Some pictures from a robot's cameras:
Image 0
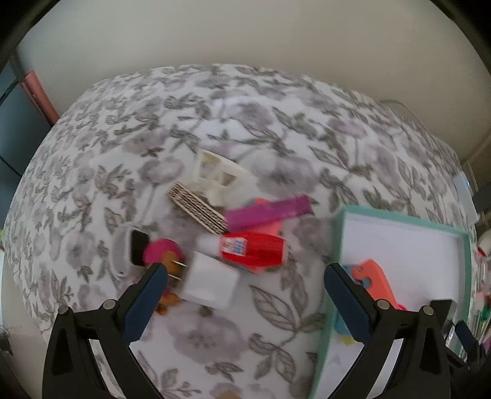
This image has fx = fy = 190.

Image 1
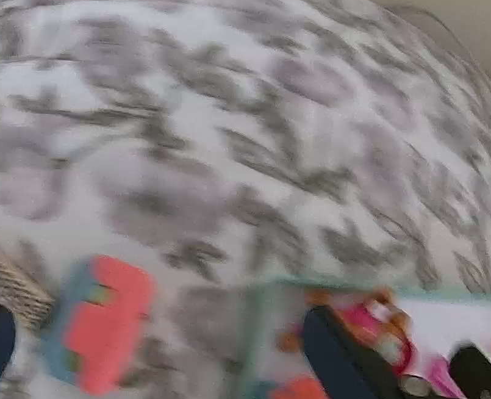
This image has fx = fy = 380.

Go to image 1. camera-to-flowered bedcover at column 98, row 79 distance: 22.7 centimeters
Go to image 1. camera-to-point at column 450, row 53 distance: 38.0 centimeters
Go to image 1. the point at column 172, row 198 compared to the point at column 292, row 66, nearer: The point at column 172, row 198
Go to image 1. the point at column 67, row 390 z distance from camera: 16.5 centimeters
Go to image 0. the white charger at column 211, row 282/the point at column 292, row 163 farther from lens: The point at column 292, row 163
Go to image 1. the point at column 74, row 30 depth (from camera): 23.6 centimeters
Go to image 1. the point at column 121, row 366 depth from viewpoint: 18.0 centimeters
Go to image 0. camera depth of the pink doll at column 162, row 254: 15.0 centimeters
